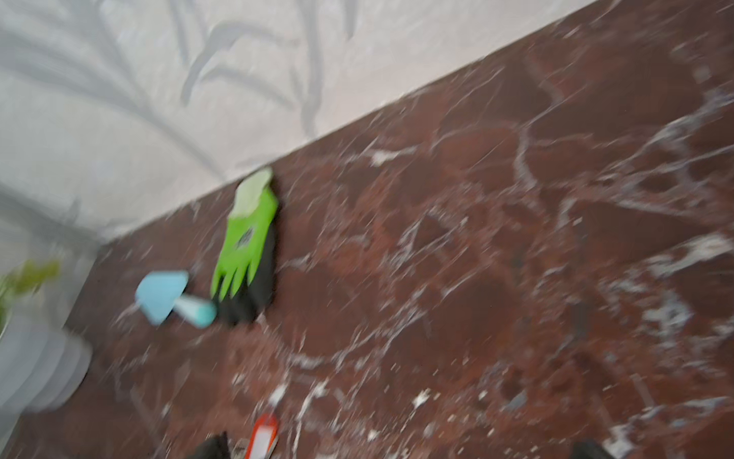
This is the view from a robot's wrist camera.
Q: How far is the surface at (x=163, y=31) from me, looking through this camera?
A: roughly 49.9 cm
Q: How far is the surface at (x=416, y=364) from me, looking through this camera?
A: roughly 29.2 cm
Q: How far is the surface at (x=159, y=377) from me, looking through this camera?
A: roughly 45.9 cm
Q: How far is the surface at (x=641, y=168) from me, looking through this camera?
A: roughly 28.2 cm
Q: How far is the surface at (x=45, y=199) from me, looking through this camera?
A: roughly 73.9 cm
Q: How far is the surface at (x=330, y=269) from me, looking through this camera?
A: roughly 40.6 cm
